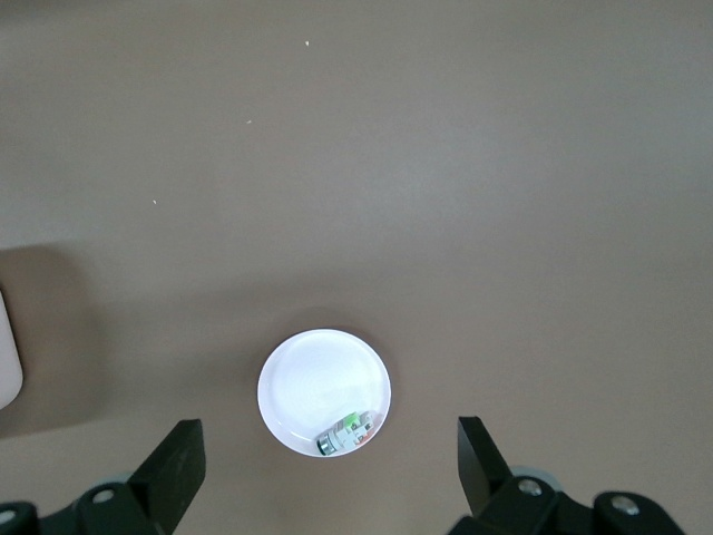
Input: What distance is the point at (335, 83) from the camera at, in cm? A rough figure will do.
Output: 57 cm.
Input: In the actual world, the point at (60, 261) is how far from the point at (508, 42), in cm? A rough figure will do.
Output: 68 cm.
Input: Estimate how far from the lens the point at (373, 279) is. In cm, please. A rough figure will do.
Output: 60 cm.
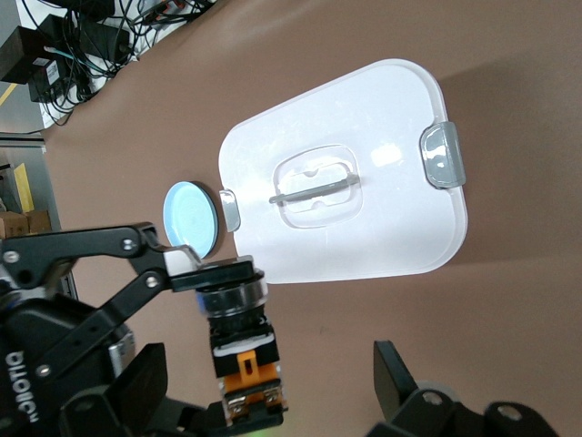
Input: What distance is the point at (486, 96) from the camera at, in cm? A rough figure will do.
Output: 46 cm.
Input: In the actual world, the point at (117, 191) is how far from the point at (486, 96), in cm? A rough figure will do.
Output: 94 cm.
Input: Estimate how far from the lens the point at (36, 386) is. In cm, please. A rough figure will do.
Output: 16 cm.
